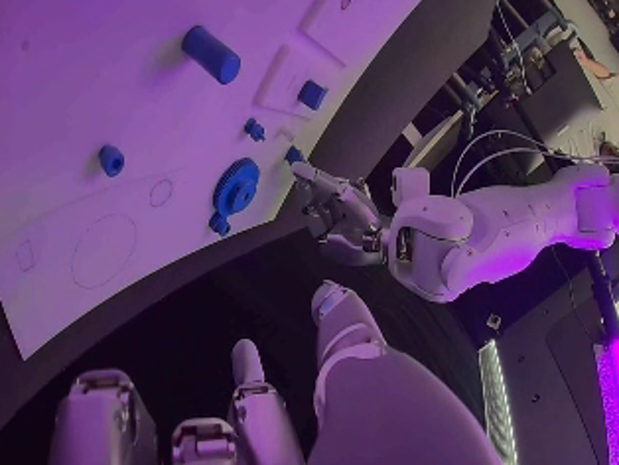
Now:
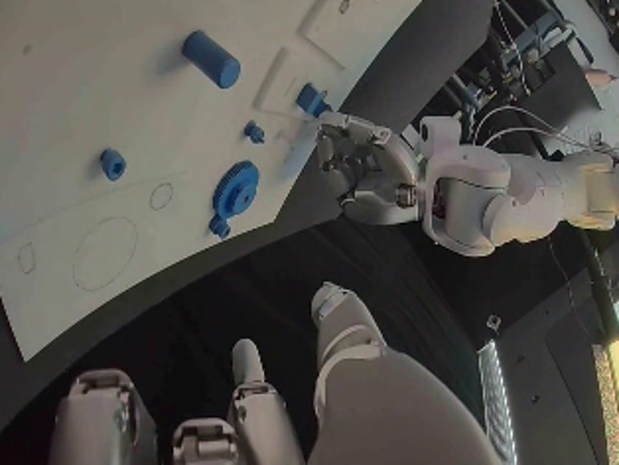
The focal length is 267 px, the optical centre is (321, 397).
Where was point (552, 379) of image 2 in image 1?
[553, 378]
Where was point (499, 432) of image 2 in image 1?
[499, 429]
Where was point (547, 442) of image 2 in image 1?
[547, 441]
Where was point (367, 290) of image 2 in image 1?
[366, 289]
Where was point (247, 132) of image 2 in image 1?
[247, 130]
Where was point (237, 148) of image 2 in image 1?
[237, 145]
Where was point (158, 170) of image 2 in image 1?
[158, 167]
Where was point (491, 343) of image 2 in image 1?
[492, 342]
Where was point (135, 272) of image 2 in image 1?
[134, 270]
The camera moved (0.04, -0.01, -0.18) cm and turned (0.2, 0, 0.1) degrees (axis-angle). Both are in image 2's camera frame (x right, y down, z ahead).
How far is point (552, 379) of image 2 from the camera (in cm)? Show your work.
In image 1: (553, 378)
Lens distortion: too large to triangulate
Depth ≈ 153.2 cm
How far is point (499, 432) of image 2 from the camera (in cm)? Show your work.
In image 1: (499, 429)
Lens distortion: too large to triangulate
Depth ≈ 173.6 cm
